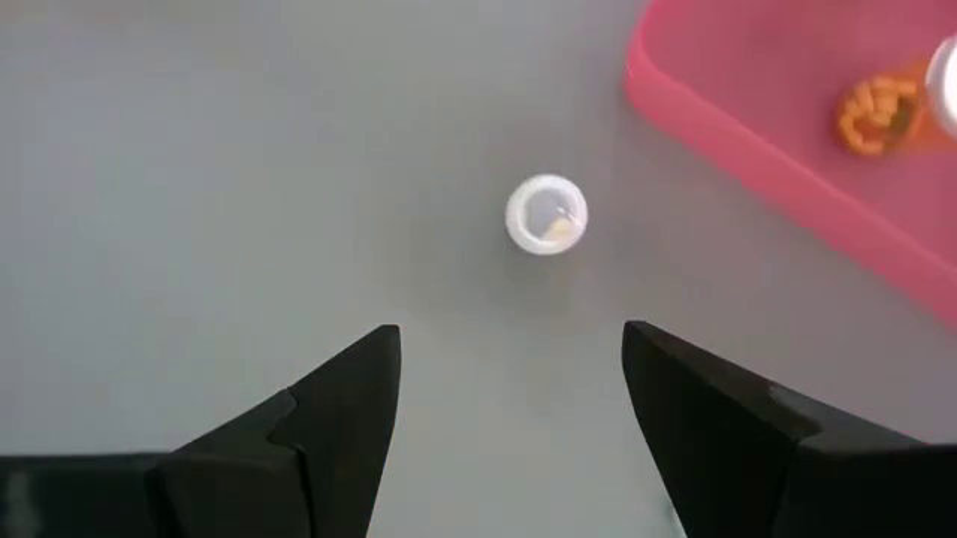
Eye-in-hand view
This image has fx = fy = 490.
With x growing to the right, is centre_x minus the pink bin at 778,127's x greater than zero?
no

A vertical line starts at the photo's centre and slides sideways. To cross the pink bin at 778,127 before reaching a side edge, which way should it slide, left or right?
right

